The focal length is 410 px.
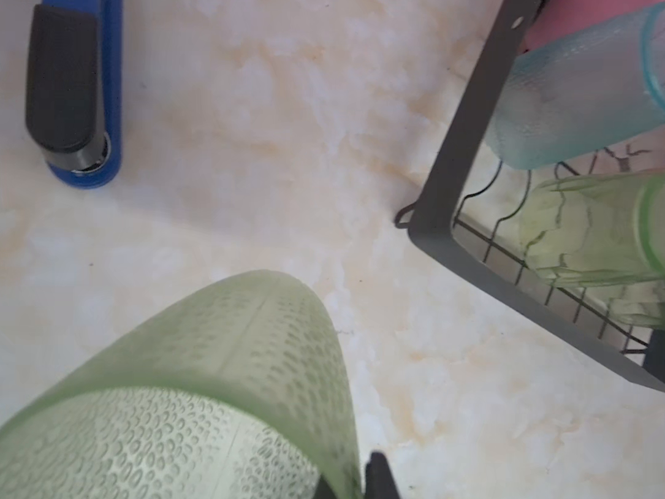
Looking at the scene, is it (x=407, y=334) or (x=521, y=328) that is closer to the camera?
(x=407, y=334)

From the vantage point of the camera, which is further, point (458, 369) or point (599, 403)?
point (599, 403)

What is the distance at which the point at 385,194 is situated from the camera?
0.306 metres

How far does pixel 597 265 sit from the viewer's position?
0.268 meters

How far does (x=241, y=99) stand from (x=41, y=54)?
0.110m

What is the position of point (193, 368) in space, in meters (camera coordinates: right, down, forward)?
(-0.025, 0.020, 0.075)

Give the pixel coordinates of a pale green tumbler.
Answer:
(162, 448)

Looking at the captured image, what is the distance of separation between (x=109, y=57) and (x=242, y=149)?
86 mm

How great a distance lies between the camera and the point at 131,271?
252mm

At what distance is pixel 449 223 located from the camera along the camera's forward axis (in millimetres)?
237

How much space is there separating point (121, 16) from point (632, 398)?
52.4 cm

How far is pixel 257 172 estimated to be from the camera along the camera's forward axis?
27.6cm

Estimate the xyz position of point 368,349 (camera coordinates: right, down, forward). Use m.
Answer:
(0.027, 0.069, 0.303)

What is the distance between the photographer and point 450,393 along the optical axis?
0.327 metres

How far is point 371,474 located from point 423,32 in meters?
0.314

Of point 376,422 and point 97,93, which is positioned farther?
point 376,422

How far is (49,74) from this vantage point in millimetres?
188

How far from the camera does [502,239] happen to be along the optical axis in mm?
332
